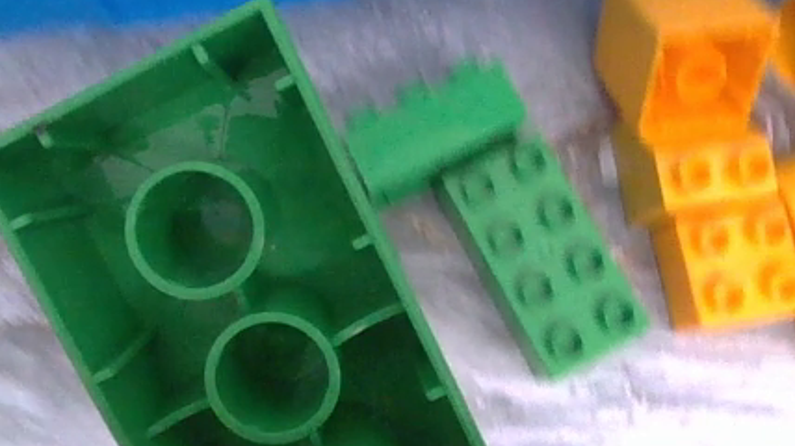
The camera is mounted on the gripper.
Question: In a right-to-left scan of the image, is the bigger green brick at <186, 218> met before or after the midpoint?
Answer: after

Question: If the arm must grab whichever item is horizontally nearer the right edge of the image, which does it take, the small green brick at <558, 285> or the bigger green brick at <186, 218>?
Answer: the small green brick

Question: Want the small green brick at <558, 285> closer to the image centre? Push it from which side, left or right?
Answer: right

